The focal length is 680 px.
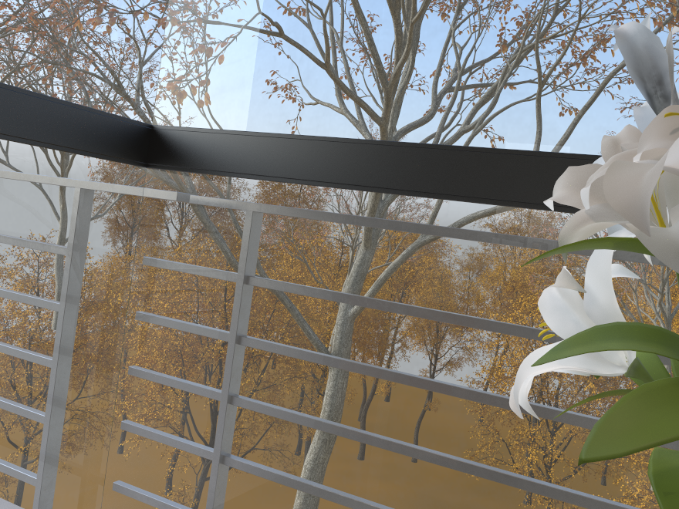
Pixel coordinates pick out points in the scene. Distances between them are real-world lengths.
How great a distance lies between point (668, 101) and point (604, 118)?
2.71 meters

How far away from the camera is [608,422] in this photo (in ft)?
1.48

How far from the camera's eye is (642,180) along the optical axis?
44 centimetres

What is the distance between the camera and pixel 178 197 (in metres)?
6.41

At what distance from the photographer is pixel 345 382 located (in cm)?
1444

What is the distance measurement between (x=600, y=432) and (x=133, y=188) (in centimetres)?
629

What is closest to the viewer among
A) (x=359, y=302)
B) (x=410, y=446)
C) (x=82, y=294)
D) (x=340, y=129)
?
(x=340, y=129)

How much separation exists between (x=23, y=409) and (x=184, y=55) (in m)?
3.31

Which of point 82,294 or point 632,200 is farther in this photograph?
point 82,294

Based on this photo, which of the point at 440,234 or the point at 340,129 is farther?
the point at 440,234

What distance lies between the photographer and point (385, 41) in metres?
3.63

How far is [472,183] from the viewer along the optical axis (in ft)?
3.75

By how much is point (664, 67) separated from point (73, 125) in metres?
1.06

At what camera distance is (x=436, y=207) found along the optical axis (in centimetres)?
1319

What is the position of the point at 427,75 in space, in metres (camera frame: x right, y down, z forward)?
(0.45, -0.93, 3.51)

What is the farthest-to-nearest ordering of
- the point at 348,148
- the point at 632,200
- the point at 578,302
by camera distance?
the point at 348,148 → the point at 578,302 → the point at 632,200

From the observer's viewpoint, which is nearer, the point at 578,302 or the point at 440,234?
the point at 578,302

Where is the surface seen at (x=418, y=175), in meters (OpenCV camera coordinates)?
(0.14, -0.14, 1.19)

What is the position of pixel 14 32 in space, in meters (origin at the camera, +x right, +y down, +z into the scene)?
(-8.95, -6.10, 18.79)

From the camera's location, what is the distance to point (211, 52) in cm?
1029

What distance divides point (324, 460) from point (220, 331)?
8.96 meters

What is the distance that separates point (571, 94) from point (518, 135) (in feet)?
1.01

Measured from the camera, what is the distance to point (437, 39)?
354 centimetres
